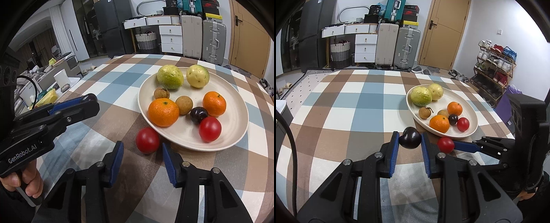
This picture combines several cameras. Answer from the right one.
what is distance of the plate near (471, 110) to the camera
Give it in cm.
Depth: 29 cm.
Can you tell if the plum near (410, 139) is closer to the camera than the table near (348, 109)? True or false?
true
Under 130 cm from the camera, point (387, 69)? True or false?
false
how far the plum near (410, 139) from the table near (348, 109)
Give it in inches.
Straight line: 8 in.
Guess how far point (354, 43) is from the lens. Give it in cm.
Roughly 151 cm from the viewpoint.
